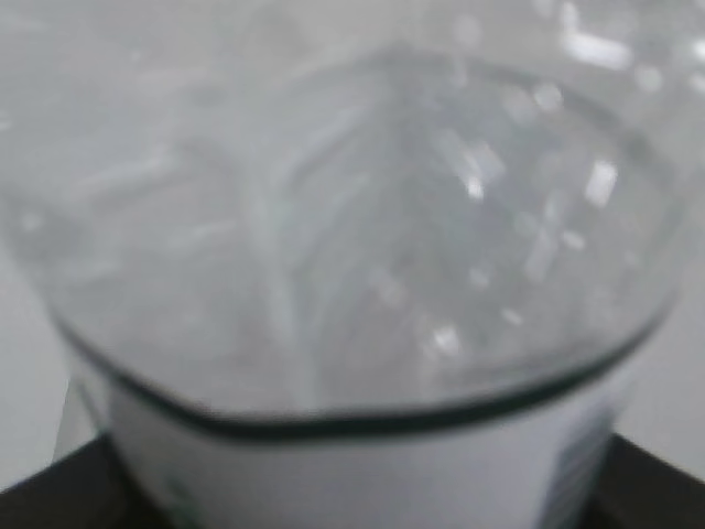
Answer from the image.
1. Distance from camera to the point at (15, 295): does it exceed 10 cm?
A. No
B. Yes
B.
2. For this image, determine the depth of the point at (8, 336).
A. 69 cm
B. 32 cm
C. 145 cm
B.
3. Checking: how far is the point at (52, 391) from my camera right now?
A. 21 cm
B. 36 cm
B.
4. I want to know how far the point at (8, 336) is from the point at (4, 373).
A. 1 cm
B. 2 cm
B.
